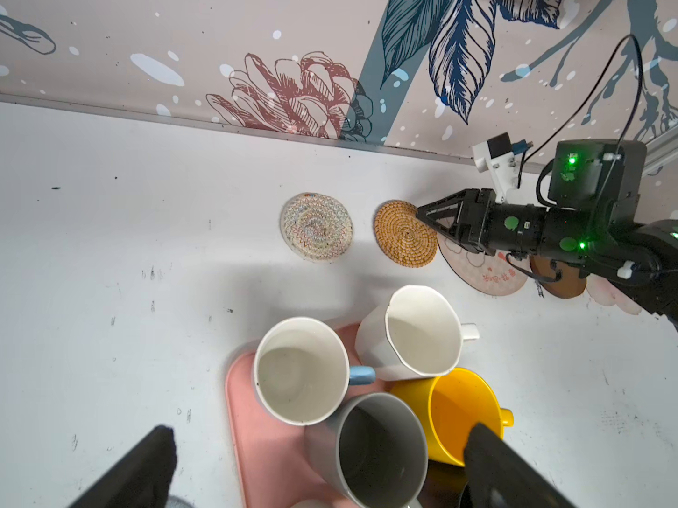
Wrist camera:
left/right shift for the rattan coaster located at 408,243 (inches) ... 5.6 to the right
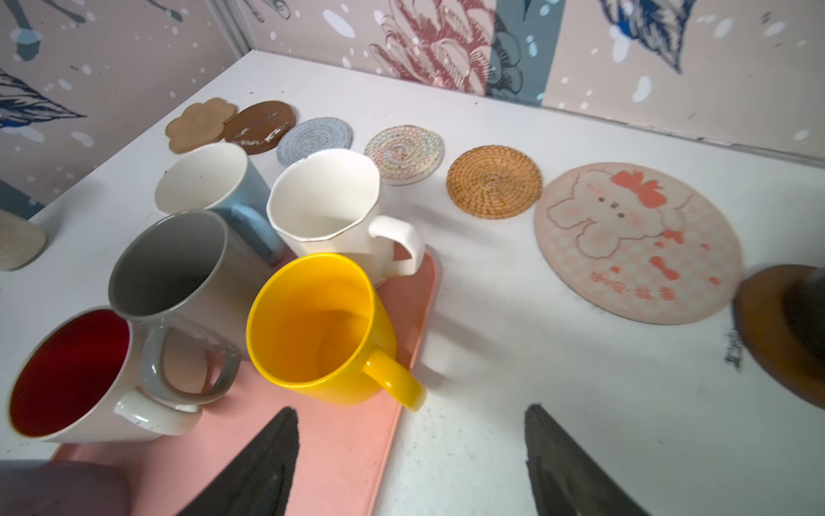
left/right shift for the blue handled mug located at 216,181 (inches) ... 7.5 to the left
